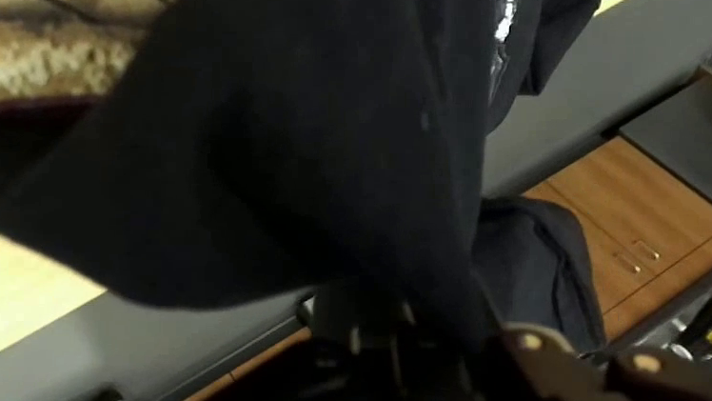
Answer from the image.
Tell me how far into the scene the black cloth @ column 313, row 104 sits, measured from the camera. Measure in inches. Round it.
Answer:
Looks like 5 in.
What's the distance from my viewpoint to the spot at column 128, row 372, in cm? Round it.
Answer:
Around 224 cm.
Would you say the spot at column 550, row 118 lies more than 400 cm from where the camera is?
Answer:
nope
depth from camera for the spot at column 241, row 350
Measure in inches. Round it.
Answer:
Roughly 101 in.
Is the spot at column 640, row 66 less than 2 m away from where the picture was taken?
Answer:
nope
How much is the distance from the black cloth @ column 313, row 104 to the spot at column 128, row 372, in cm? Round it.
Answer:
I'd say 232 cm.
